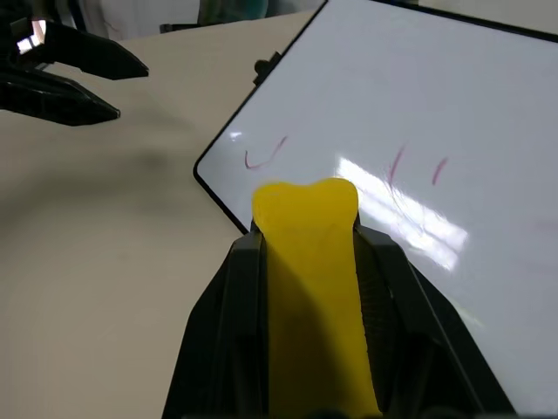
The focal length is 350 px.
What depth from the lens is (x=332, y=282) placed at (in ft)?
0.294

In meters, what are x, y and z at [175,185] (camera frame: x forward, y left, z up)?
(0.298, 0.086, 0.020)

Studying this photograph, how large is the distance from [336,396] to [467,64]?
0.688ft

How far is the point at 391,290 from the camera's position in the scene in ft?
0.220

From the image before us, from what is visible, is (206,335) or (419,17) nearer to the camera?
(206,335)

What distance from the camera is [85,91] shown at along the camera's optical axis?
201mm

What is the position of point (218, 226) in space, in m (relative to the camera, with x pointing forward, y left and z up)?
(0.263, 0.043, -0.013)

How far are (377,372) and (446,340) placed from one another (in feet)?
0.070

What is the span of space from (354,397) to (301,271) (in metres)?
0.032

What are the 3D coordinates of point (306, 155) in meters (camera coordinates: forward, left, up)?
(0.242, -0.022, 0.037)

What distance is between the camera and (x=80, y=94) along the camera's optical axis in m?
0.196

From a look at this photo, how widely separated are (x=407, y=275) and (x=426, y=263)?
0.123 m

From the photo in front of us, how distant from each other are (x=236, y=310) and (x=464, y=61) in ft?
0.713

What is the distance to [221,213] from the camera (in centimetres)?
27.3

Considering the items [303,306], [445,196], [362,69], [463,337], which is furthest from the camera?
[362,69]

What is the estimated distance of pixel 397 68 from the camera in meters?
0.229

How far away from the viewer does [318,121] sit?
0.247 metres

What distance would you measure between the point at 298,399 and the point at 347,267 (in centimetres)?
3.4

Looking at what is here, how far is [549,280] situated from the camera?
6.03 inches

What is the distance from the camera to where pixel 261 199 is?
0.102 m

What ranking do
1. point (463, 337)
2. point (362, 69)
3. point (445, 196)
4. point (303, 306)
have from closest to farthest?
point (463, 337) → point (303, 306) → point (445, 196) → point (362, 69)

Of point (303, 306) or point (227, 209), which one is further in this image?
point (227, 209)

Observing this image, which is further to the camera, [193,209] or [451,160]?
[193,209]
